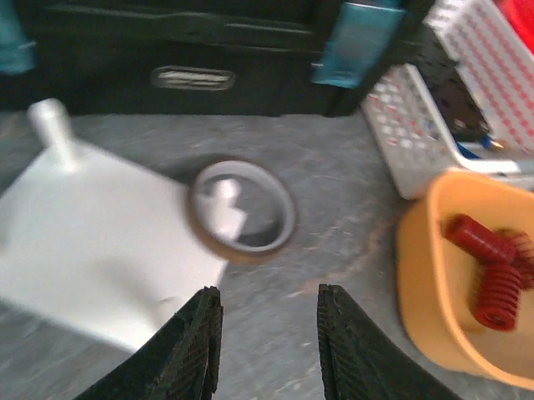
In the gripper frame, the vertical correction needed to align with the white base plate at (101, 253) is 2 inches down.
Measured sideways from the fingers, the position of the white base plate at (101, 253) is 5 inches left.
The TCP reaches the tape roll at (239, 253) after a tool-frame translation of 1 inch left, 3 inches down and 5 inches forward.
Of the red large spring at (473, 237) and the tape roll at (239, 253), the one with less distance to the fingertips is the tape roll.
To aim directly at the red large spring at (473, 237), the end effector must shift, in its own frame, down.
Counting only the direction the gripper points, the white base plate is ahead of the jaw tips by 4 inches.
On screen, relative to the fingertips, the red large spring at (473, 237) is higher.
